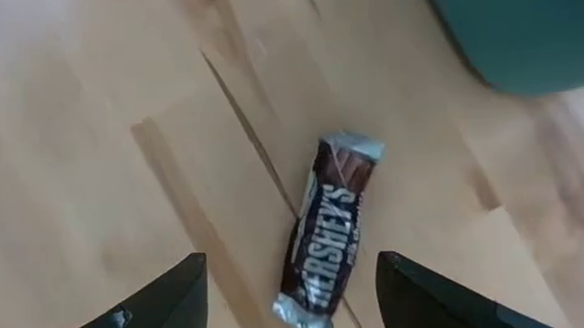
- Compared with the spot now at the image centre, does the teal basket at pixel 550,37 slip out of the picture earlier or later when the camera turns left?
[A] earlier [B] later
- [A]
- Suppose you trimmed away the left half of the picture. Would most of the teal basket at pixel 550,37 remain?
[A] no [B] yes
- [B]
